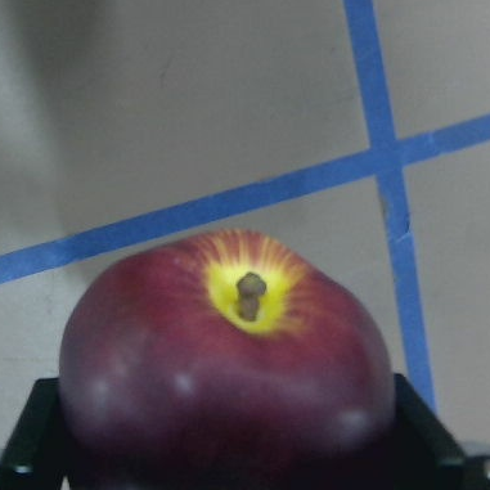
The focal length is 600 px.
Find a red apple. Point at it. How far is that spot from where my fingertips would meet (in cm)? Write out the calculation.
Where the fingertips would meet: at (216, 397), depth ≈ 16.0 cm
Red apple: at (220, 367), depth ≈ 11.8 cm
Ahead = object depth − fingertip depth = 11.8 − 16.0 = -4.2 cm
Right of the fingertips ≈ -0.3 cm
Down from the fingertips ≈ -2.1 cm
Distance = √(ahead² + right² + down²) = √((-4.2)² + (-0.3)² + (-2.1)²) = 4.7 cm
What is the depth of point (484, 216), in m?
0.23
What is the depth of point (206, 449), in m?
0.12
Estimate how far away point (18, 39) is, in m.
0.19
